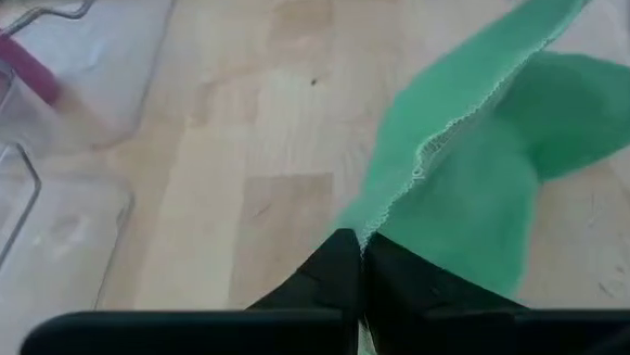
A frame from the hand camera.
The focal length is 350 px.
### Using depth, how far is the point at (151, 53) from the point at (380, 332) (cm)?
27.9 centimeters.

### What distance separates the point at (613, 109) from the camera (cm)?
14.8 centimeters.

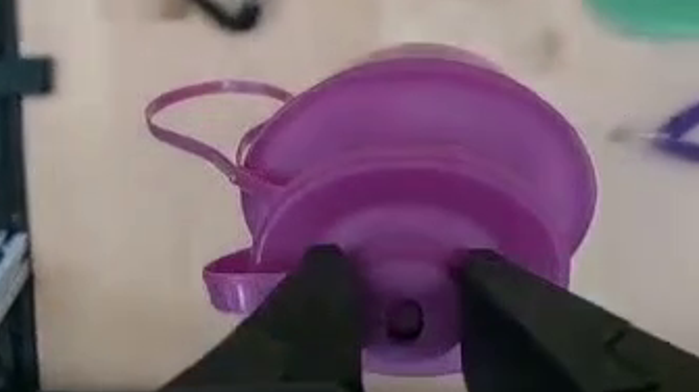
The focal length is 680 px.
### Using depth, how far is the point at (111, 201) from the point at (195, 194) (cm)?
5.0 centimeters.

### What distance separates the point at (63, 292) from the camera (cm)?
38.9 centimeters.

